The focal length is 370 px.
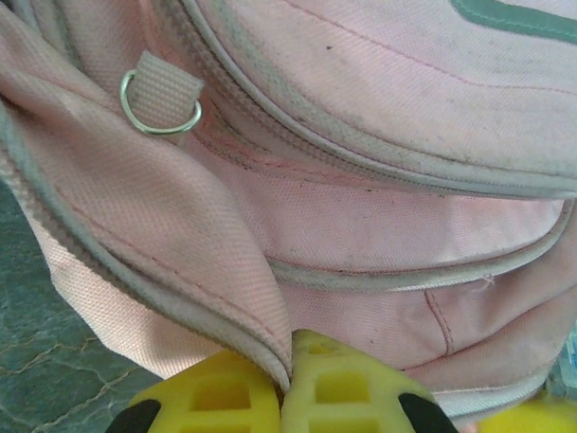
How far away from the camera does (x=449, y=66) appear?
0.364 ft

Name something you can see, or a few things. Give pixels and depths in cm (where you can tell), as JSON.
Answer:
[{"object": "little metal D-ring", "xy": [158, 108]}, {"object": "zip", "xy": [288, 370], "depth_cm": 7.1}]

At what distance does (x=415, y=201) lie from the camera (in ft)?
0.39

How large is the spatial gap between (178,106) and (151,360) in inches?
2.33

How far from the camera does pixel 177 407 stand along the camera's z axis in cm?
6.1

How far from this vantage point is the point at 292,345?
0.267ft

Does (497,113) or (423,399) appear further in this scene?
(497,113)

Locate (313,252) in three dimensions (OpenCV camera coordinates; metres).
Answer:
(0.007, 0.010, 0.105)

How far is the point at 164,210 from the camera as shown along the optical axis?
0.242 feet

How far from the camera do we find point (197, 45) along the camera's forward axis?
0.08 metres

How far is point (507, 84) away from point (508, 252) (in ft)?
0.20

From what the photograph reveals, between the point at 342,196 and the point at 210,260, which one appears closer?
the point at 210,260

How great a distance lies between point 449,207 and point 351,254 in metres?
0.04

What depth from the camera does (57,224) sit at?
65 millimetres

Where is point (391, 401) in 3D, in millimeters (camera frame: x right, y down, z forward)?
(17, 31, 62)

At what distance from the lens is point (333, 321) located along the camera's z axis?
113 millimetres

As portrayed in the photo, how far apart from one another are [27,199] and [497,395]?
0.468 feet

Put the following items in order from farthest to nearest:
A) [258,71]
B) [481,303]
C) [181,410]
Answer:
1. [481,303]
2. [258,71]
3. [181,410]
